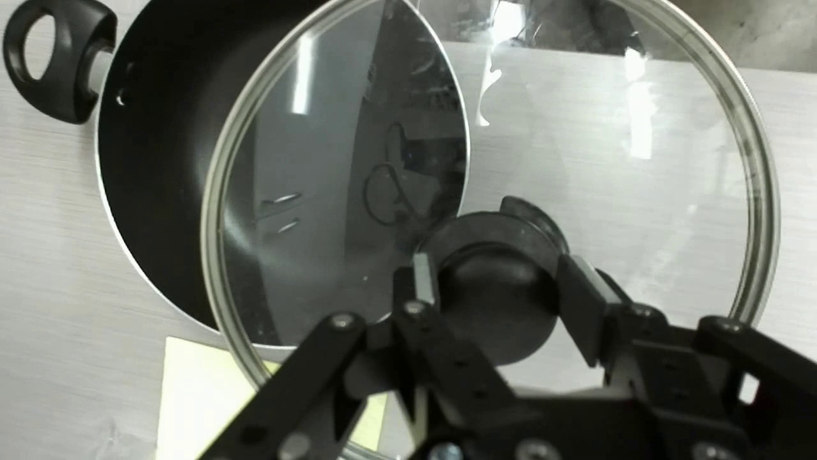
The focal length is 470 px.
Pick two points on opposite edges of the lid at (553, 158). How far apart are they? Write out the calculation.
Actual span: about 24.6 cm
Endpoints: (204, 204), (763, 131)
Span in pixels = sqrt((763 - 204)^2 + (204 - 131)^2) = 564 px
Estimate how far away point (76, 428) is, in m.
0.499
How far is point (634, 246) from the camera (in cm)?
37.5
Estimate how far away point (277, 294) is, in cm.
25.7
